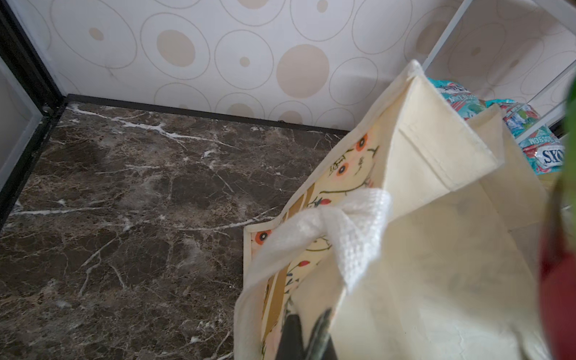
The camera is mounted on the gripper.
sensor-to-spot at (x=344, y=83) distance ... 51 centimetres
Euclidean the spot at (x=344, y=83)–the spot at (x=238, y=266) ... 39 centimetres
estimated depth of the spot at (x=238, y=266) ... 35 centimetres
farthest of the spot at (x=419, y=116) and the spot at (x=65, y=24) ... The spot at (x=65, y=24)
